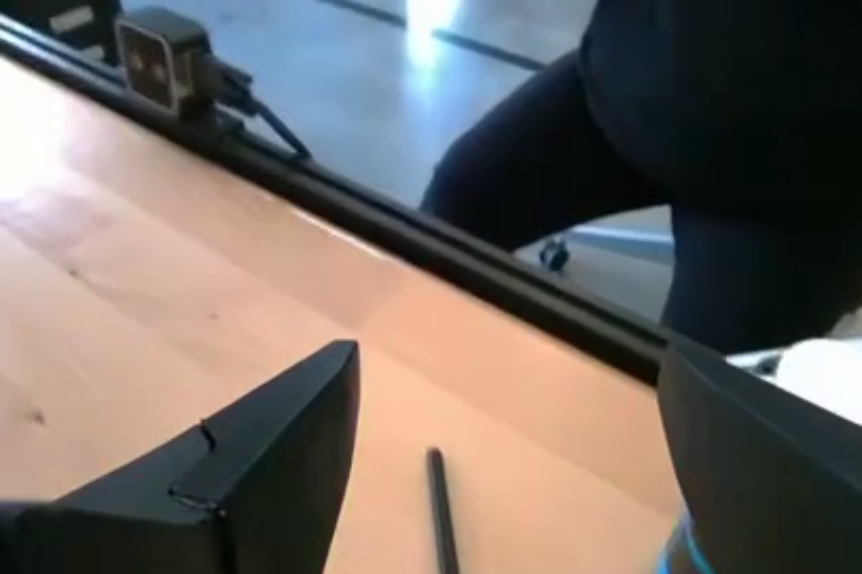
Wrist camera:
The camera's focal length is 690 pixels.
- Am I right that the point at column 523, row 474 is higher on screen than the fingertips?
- no
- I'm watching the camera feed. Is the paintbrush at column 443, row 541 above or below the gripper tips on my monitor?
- below
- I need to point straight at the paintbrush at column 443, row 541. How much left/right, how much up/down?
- left by 1.1cm, down by 10.0cm
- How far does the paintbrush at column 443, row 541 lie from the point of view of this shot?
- approximately 21.0cm
